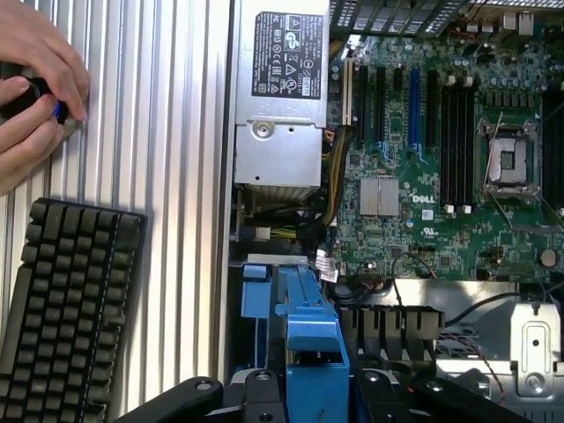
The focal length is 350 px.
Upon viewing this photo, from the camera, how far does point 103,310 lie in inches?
14.48

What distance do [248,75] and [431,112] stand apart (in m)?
0.244

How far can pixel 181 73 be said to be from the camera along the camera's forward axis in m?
0.415

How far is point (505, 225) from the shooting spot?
398 millimetres

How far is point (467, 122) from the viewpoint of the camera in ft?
1.304

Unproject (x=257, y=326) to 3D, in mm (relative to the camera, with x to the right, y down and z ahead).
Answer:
(-19, 88, 275)

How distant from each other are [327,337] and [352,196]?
296 millimetres

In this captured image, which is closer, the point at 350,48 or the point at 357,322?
the point at 357,322

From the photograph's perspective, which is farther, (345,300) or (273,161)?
(345,300)

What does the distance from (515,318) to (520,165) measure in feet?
0.608

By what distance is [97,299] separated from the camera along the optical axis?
0.370 meters

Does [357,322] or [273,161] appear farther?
[357,322]

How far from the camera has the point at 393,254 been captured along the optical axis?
1.282 ft

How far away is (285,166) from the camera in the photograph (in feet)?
0.812

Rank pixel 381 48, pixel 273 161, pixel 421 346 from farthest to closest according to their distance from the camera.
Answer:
pixel 381 48
pixel 421 346
pixel 273 161

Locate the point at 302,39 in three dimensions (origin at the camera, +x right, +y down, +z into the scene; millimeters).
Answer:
(15, -128, 250)

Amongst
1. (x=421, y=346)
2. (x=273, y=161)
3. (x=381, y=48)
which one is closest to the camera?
(x=273, y=161)

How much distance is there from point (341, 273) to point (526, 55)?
1.112 feet

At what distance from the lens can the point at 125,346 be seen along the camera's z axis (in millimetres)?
400

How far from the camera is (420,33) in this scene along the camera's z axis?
39.7 cm

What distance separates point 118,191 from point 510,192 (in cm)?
45.4

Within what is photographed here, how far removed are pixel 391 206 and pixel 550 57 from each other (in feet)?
0.874

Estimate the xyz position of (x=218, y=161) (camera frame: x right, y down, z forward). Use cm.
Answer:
(-7.4, -6.4, 41.3)
